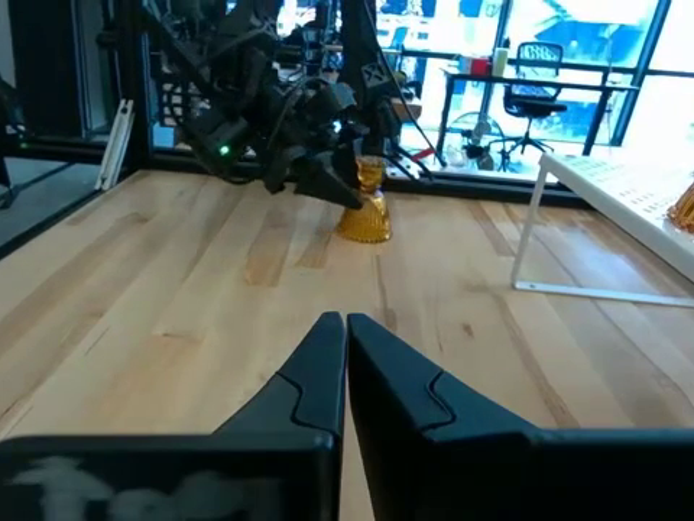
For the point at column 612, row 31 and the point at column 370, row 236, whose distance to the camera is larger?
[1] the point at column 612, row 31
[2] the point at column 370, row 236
[1]

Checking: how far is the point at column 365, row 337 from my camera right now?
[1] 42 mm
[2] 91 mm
[2]

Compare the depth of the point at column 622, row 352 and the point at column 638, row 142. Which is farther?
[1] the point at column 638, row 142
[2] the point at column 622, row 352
[1]

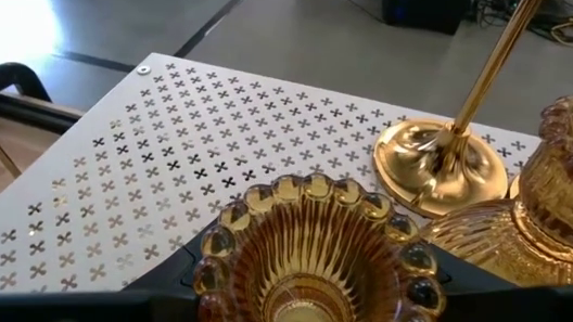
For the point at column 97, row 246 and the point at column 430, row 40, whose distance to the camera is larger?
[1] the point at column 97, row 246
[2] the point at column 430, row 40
[2]

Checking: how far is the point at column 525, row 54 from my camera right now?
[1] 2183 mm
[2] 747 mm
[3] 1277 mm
[1]

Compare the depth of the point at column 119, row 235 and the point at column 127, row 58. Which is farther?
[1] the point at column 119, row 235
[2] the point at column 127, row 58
[2]

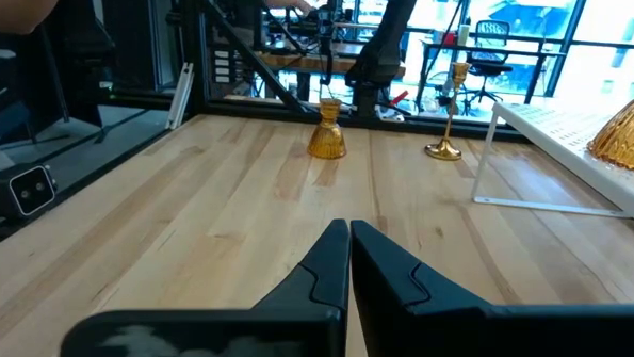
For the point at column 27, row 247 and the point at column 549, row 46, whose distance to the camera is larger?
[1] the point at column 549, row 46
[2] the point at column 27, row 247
[1]

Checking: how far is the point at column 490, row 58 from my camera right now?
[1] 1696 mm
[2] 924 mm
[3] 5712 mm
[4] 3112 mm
[4]

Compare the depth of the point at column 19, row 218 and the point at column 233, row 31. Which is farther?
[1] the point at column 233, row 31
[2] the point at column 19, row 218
[1]

